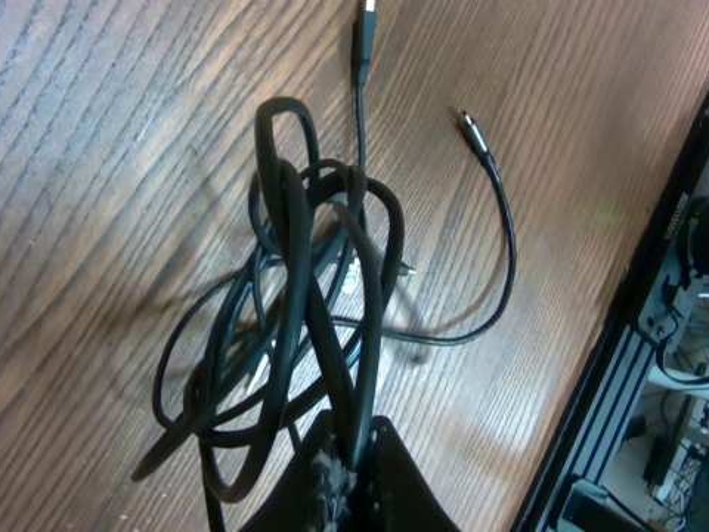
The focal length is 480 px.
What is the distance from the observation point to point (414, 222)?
0.30 m

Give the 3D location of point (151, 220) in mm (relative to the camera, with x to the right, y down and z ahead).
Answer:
(-95, -21, 226)

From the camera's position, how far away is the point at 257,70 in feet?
0.79

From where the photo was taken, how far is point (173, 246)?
232mm

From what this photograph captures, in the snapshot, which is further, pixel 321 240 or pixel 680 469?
pixel 680 469

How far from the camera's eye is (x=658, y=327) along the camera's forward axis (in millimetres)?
397

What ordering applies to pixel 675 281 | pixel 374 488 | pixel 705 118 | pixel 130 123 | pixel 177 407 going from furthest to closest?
pixel 705 118
pixel 675 281
pixel 177 407
pixel 130 123
pixel 374 488

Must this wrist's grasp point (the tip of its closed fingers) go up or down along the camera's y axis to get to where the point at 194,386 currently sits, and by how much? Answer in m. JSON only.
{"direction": "down", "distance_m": 0.026}

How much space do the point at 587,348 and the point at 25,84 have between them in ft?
1.35

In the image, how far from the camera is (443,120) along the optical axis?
0.984ft

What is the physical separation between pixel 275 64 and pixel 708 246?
353mm

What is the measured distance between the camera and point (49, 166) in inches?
8.06

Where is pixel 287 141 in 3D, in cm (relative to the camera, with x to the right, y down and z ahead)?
(-3.5, -6.6, 25.3)

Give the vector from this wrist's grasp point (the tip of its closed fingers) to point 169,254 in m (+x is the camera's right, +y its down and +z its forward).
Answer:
(-0.090, -0.039, 0.137)

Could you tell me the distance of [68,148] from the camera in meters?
0.21

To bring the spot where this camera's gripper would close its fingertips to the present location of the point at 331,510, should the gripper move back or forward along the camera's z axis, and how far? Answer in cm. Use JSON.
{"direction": "back", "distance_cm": 3.1}

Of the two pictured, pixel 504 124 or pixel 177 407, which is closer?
pixel 177 407

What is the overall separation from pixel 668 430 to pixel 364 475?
2.49 meters

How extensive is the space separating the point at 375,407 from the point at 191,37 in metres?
0.23

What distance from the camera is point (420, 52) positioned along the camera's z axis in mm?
286

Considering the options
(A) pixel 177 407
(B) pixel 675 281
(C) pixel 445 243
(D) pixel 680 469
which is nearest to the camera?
(A) pixel 177 407

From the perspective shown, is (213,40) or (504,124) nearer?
(213,40)

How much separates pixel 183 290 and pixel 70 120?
8.9 centimetres

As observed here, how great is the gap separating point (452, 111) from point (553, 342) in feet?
0.65

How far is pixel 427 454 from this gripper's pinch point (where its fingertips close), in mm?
256

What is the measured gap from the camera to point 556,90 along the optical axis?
13.58 inches

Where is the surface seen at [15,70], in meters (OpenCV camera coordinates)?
(-0.138, -0.080, 0.195)
